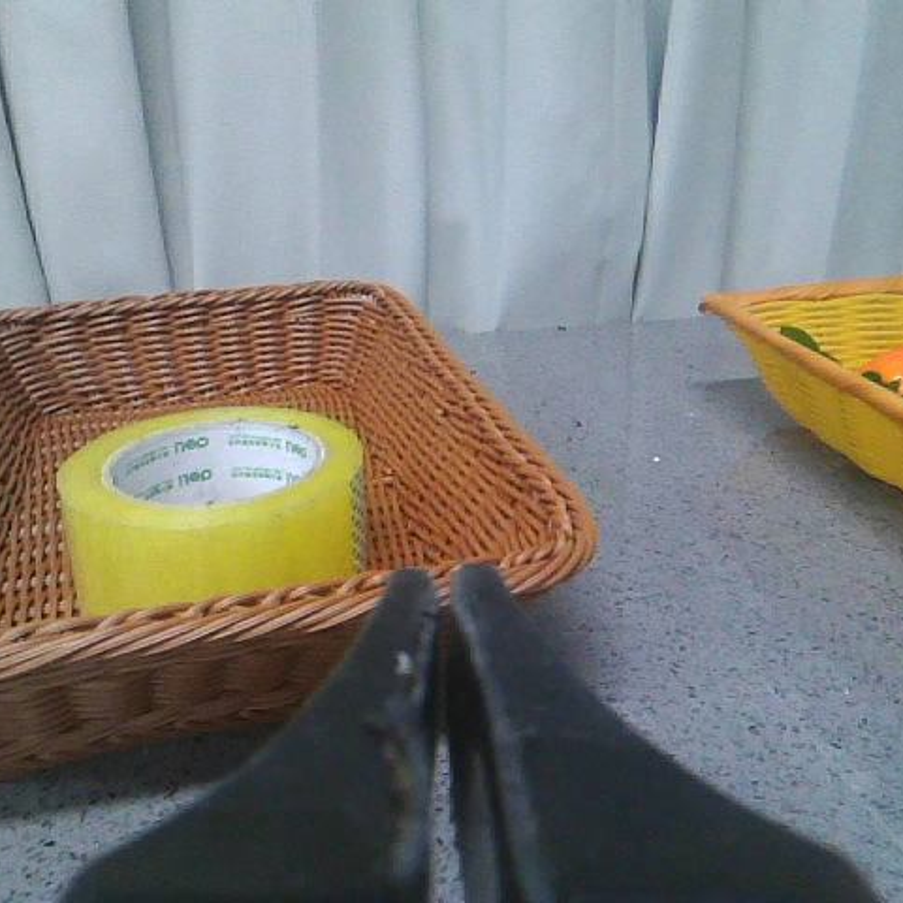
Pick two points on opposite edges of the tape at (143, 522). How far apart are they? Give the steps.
Real size ~ 10.2 cm
Opposite edges: (65, 525), (362, 478)
Apparent size = sqrt((362 - 65)**2 + (525 - 478)**2) = 301 px
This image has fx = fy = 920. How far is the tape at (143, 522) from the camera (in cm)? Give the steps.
Distance = focal length * real size / apparent size = 920 * 10.2 / 301 = 31.2 cm
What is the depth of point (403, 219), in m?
0.67
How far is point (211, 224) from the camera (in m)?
0.64
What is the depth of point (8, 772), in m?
0.28
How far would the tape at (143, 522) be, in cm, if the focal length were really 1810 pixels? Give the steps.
Distance = focal length * real size / apparent size = 1810 * 10.2 / 301 = 61.3 cm
